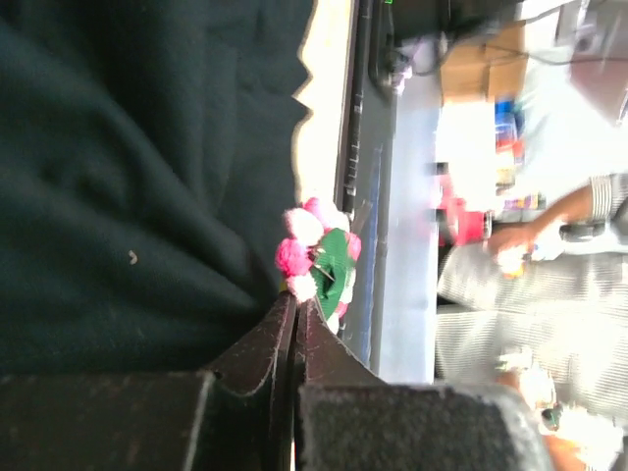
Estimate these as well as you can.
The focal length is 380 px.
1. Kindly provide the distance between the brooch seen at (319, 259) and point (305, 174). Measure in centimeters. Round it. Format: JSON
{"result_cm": 14}
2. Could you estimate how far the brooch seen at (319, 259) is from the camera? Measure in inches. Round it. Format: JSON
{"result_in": 6}
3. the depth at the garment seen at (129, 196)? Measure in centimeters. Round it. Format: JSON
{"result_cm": 11}
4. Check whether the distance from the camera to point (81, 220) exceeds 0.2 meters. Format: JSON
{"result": false}
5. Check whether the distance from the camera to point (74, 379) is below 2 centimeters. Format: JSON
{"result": false}
